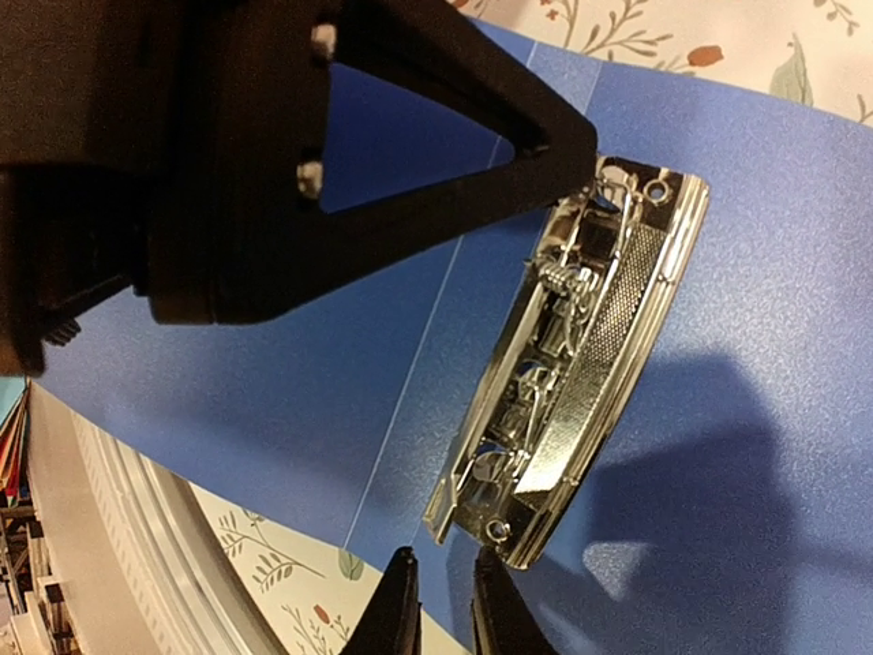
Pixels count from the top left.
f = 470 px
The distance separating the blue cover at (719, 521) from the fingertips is 0.061 metres.
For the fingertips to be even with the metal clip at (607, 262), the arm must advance 0.031 metres.
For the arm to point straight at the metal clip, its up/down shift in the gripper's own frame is 0.059 metres up.
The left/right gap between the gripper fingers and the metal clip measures 0.036 metres right.
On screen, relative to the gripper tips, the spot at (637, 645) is lower.
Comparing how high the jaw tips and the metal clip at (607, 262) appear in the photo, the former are lower.
